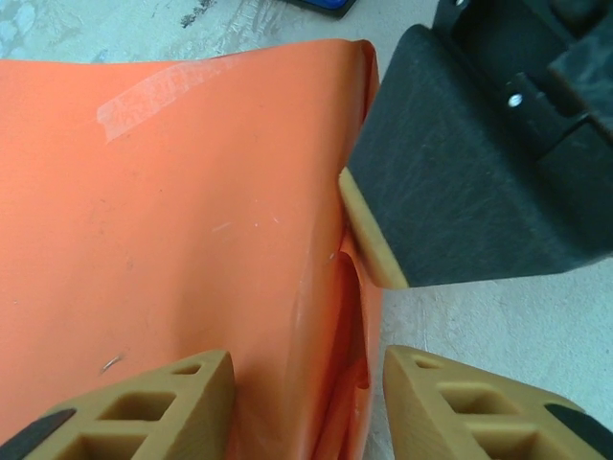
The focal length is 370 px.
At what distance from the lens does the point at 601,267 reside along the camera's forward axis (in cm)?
13.5

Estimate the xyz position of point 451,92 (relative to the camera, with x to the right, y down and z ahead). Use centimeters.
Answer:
(3.0, -2.7, 7.4)

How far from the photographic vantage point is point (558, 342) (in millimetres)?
133

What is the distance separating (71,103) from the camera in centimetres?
15.8

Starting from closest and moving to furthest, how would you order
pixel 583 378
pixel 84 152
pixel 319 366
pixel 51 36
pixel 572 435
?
1. pixel 572 435
2. pixel 319 366
3. pixel 583 378
4. pixel 84 152
5. pixel 51 36

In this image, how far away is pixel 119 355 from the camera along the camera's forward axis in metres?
0.114

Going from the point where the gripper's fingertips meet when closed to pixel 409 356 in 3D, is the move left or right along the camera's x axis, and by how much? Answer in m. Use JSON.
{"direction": "right", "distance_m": 0.023}

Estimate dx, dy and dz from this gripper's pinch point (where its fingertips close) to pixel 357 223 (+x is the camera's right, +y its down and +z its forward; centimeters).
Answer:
(1.4, -3.5, 0.5)

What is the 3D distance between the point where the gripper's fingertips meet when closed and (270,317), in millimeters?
15

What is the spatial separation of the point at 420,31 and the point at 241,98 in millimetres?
66

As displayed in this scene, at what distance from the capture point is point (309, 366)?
9.0cm

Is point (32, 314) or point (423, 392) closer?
point (423, 392)

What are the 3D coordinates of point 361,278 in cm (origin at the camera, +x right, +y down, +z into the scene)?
(1.6, 1.4, 10.1)

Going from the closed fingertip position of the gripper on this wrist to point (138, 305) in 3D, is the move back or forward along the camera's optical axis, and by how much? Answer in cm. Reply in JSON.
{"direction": "forward", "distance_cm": 2.3}

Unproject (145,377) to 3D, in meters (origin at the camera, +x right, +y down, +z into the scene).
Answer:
(-0.032, 0.031, 0.076)

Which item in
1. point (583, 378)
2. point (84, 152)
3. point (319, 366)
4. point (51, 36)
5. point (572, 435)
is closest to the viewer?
point (572, 435)

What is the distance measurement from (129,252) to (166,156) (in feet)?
0.117

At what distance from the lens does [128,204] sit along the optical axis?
0.132m

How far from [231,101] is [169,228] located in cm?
4.9

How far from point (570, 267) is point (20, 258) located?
174 millimetres

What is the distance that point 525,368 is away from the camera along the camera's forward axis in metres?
0.134

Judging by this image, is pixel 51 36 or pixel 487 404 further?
pixel 51 36

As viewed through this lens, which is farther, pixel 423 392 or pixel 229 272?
pixel 229 272

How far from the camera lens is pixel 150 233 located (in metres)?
0.124

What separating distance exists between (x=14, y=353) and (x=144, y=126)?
0.302 ft

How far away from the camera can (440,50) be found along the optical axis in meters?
0.079

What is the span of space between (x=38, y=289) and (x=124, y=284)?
0.040 metres
